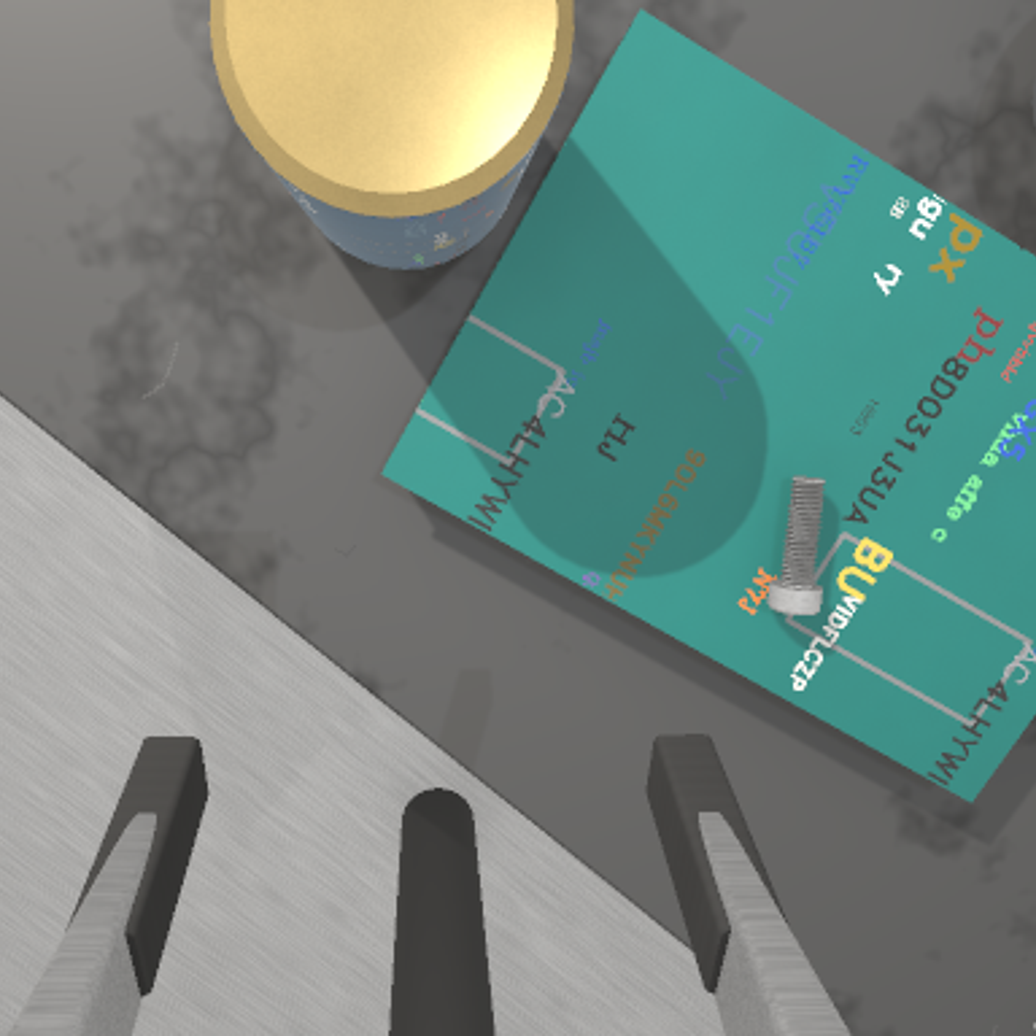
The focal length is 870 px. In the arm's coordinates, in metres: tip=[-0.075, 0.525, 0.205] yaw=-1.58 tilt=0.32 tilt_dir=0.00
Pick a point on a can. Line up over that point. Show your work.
Can: at (395, 111)
Spot straight below the gripper: (428, 565)
Offset right in the picture ≈ -0.006 m
Offset up in the picture ≈ 0.119 m
Picture right, in the arm's axes = (cos(yaw), sin(yaw)) = (cos(-1.58), sin(-1.58)) = (-0.009, -1.000)
Picture up, in the arm's axes = (-sin(yaw), cos(yaw)) = (1.000, -0.009)
Move = offset right × picture right + offset up × picture up = -0.006 × (-0.009, -1.000) + 0.119 × (1.000, -0.009) = (0.119, 0.005) m
Target = tip + move = (-0.075, 0.525) + (0.119, 0.005) = (0.044, 0.530) m
Length of the move = √(0.119² + 0.005²) = 0.119 m
Lined up already (within 0.02 m)? 0.119 ≥ 0.02, so no
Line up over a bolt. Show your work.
Bolt: at (799, 551)
Spot straight below the gripper: (428, 565)
Offset right in the picture ≈ 0.115 m
Offset up in the picture ≈ 0.012 m
Picture right, in the arm's axes = (cos(yaw), sin(yaw)) = (cos(-1.58), sin(-1.58)) = (-0.009, -1.000)
Picture up, in the arm's axes = (-sin(yaw), cos(yaw)) = (1.000, -0.009)
Move = offset right × picture right + offset up × picture up = 0.115 × (-0.009, -1.000) + 0.012 × (1.000, -0.009) = (0.011, -0.115) m
Target = tip + move = (-0.075, 0.525) + (0.011, -0.115) = (-0.064, 0.410) m
Length of the move = √(0.011² + (-0.115)²) = 0.116 m
Lined up already (within 0.02 m)? 0.116 ≥ 0.02, so no
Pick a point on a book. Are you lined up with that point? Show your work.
Book: at (772, 360)
Spot straight below the gripper: (428, 565)
Offset right in the picture ≈ 0.107 m
Offset up in the picture ≈ 0.070 m
Picture right, in the arm's axes = (cos(yaw), sin(yaw)) = (cos(-1.58), sin(-1.58)) = (-0.009, -1.000)
Picture up, in the arm's axes = (-sin(yaw), cos(yaw)) = (1.000, -0.009)
Move = offset right × picture right + offset up × picture up = 0.107 × (-0.009, -1.000) + 0.070 × (1.000, -0.009) = (0.069, -0.108) m
Target = tip + move = (-0.075, 0.525) + (0.069, -0.108) = (-0.006, 0.417) m
Length of the move = √(0.069² + (-0.108)²) = 0.128 m
Lined up (within 0.02 m)? 0.128 ≥ 0.02, so no
